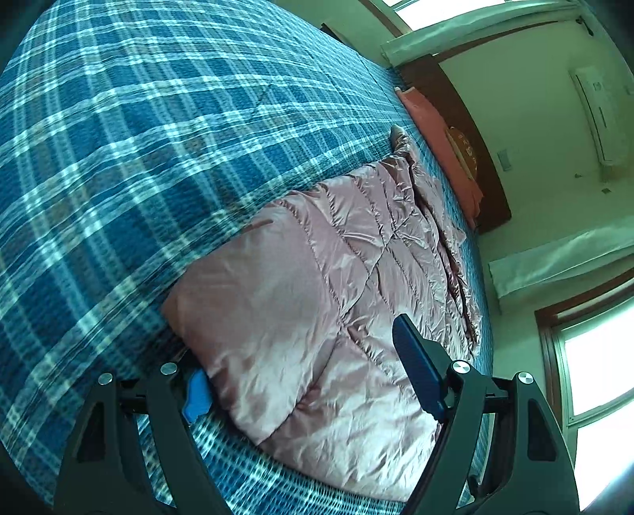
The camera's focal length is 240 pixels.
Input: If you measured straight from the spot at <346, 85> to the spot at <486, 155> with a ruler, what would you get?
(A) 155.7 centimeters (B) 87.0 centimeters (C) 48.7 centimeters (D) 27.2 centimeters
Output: (A)
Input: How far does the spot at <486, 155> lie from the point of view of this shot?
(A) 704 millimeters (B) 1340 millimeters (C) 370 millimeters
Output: (B)
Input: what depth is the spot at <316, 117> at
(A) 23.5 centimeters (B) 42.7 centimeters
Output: (A)
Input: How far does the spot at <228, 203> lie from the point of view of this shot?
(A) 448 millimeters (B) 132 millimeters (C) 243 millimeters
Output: (B)
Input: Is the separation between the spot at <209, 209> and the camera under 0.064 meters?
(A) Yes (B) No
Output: (B)
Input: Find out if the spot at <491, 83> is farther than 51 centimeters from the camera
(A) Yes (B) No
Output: (A)
